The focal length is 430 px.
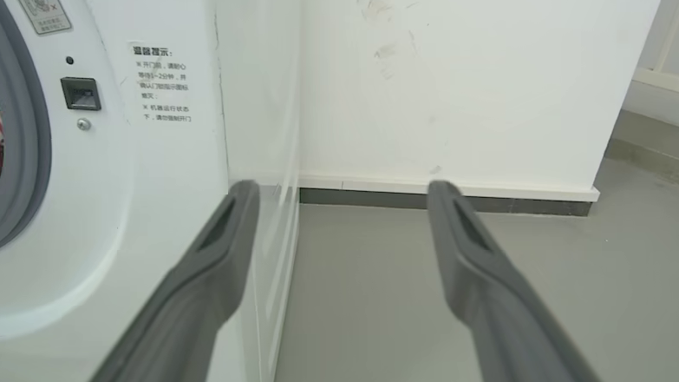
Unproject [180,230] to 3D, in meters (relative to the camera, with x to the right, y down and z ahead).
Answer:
(-0.118, 0.029, 0.319)

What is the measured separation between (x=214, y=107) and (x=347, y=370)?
0.531 meters

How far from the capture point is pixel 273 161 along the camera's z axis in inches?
19.90

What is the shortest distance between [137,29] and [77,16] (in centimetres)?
5.0

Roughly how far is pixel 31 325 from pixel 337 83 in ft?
2.194

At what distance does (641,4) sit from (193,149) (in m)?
0.886

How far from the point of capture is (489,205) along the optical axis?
3.336ft

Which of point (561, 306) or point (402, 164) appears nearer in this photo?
point (561, 306)

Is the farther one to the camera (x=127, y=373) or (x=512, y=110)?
(x=512, y=110)

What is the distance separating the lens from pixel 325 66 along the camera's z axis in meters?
0.872

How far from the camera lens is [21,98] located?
28.6 cm

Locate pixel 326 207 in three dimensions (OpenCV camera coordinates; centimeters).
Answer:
(-3.2, 3.7, 104.6)

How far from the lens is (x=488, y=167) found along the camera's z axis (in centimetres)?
97.3

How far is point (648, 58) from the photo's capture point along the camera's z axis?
1.255m

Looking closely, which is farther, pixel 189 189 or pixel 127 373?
pixel 189 189

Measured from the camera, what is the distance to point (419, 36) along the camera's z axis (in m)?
0.829

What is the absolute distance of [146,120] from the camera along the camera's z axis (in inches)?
10.68

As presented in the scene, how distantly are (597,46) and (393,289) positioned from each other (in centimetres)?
61.9

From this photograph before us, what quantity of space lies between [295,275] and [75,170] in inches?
22.37

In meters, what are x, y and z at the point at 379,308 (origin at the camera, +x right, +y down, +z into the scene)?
(0.071, 0.210, 0.783)

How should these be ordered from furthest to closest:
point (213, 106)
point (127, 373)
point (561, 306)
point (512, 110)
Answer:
point (512, 110), point (561, 306), point (213, 106), point (127, 373)

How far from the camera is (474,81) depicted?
0.870m

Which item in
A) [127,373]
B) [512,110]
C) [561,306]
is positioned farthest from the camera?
[512,110]
